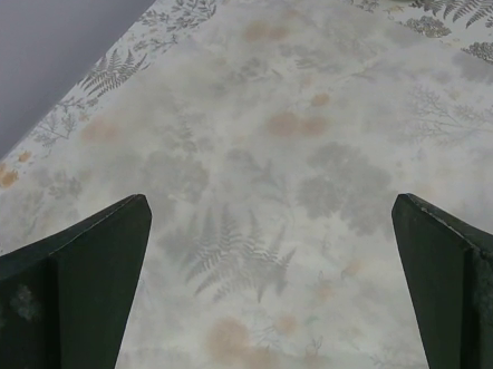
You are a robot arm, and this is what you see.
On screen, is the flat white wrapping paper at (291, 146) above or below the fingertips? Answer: In the image, the flat white wrapping paper at (291, 146) is above the fingertips.
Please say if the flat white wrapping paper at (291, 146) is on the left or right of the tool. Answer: My answer: right.
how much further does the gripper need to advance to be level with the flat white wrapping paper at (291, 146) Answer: 9.2 in in the pointing direction.
